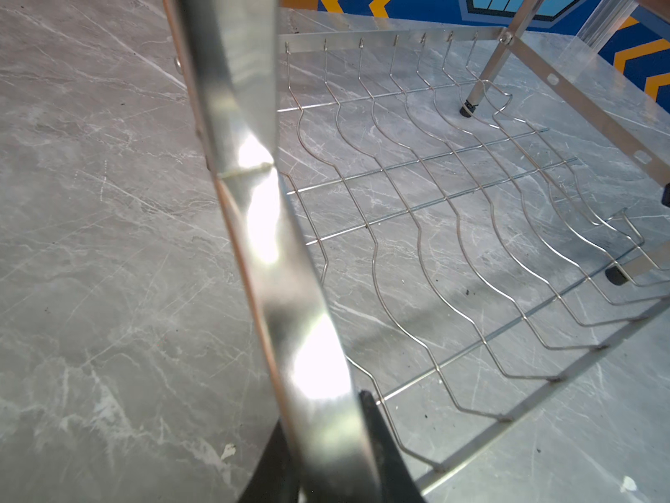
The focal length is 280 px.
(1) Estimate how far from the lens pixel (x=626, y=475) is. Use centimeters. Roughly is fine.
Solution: Around 19 centimeters.
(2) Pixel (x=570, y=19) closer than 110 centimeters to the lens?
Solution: Yes.
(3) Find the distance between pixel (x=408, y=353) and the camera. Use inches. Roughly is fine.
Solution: Around 8 inches.
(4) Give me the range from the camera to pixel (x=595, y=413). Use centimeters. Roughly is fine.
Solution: Around 20 centimeters.
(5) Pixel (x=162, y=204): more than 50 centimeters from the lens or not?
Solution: No.
